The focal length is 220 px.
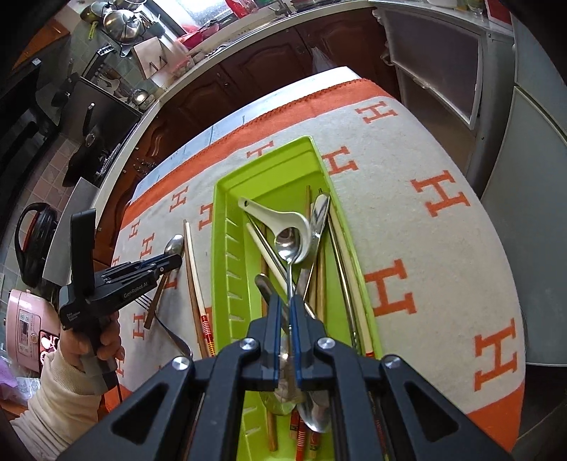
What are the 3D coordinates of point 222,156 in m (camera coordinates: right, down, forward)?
(-0.106, -0.151, 0.338)

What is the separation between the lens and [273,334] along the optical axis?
0.286 feet

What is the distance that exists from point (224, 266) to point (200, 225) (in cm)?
12.5

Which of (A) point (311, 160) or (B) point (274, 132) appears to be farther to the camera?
(B) point (274, 132)

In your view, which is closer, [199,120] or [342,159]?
[342,159]

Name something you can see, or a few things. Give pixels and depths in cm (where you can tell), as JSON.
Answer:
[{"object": "green tray", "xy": [227, 248], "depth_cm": 20.2}, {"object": "small steel spoon", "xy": [289, 245]}, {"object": "fork", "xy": [170, 330], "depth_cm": 23.6}, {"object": "white ceramic spoon", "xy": [269, 215], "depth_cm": 21.2}]

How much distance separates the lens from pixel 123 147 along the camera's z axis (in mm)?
590

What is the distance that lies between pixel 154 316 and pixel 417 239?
33.1 centimetres

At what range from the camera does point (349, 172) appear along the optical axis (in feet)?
0.691

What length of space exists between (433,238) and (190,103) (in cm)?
110.4

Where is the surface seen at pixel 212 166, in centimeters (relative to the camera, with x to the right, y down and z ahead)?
(-12.2, -13.2, 33.7)

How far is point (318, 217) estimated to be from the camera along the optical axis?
0.195 m

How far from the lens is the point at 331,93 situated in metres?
0.286

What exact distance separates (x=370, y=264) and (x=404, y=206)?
62mm

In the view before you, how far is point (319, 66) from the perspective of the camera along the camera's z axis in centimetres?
68.8

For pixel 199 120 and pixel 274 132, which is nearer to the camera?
pixel 274 132

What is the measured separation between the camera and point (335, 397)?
0.055 meters

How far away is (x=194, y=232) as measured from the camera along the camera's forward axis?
0.943 ft
